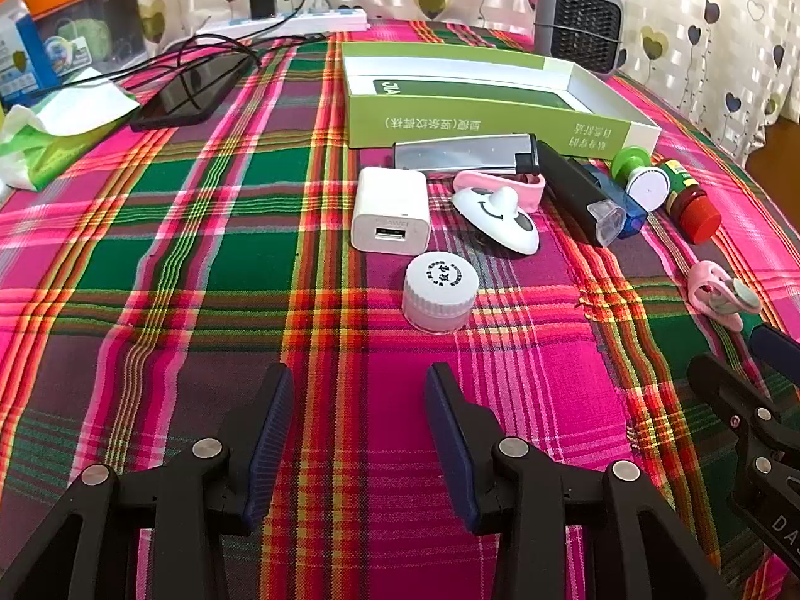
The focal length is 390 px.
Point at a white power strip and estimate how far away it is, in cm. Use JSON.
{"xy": [342, 19], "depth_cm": 46.7}
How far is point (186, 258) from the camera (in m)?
0.167
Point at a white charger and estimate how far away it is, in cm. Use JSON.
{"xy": [390, 220], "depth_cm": 15.6}
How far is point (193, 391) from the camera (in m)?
0.123
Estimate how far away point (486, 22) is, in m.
0.555
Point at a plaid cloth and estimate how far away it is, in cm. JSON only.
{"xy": [125, 302], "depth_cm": 14.9}
